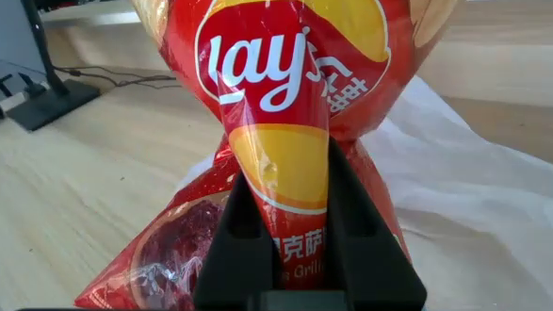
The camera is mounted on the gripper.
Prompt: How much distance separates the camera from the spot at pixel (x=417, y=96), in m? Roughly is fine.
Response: Approximately 0.26 meters

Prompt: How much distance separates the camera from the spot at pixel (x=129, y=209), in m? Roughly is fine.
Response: Approximately 0.39 meters

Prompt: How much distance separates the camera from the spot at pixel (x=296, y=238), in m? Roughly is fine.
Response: Approximately 0.08 meters

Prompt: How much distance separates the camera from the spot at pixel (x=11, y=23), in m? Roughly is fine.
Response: Approximately 0.57 meters

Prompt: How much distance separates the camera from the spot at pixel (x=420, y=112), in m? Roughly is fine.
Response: Approximately 0.26 meters

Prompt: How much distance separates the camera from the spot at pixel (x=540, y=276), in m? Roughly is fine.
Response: Approximately 0.24 meters

